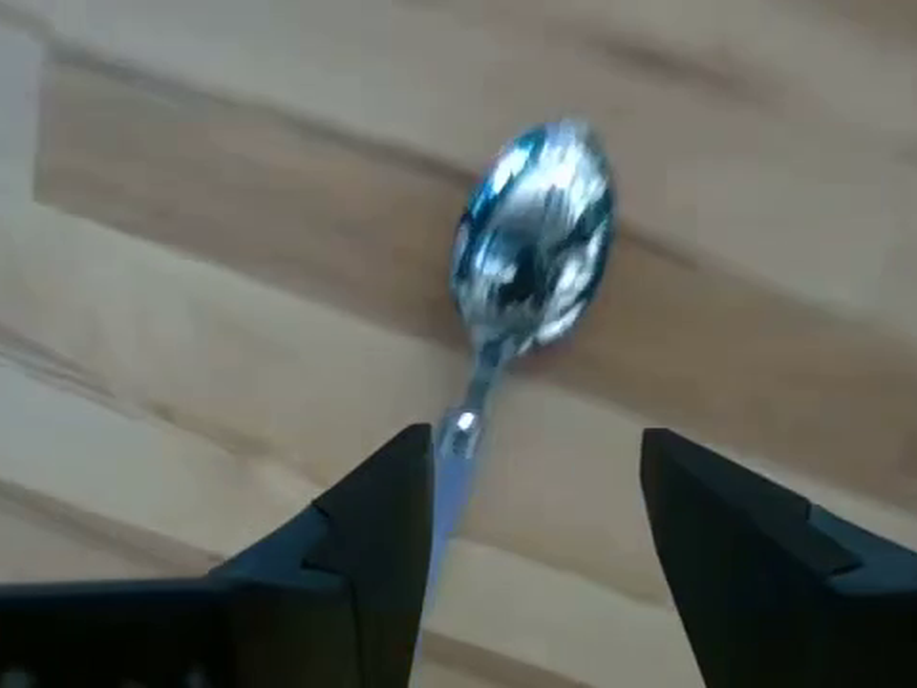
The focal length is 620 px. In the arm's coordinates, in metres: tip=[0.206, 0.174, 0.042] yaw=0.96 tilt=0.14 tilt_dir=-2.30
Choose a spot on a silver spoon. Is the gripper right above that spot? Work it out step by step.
Silver spoon: pixel (526, 237)
Going straight down, the gripper lands at: (564, 353)
Gap right in the image ≈ -0.008 m
Gap up in the image ≈ 0.031 m
Image right, in the arm's axes = (cos(yaw), sin(yaw)) = (cos(0.96), sin(0.96)) = (0.574, 0.819)
Image up, in the arm's axes = (-sin(yaw), cos(yaw)) = (-0.819, 0.574)
Move = gap right · image right + gap up · image up = -0.008 · (0.574, 0.819) + 0.031 · (-0.819, 0.574) = (-0.030, 0.011) m
New position = tip + move = (0.206, 0.174) + (-0.030, 0.011) = (0.176, 0.185) m
Length of the move = √((-0.030)² + 0.011²) = 0.032 m
Lined up (within 0.02 m)? 0.032 ≥ 0.02, so no
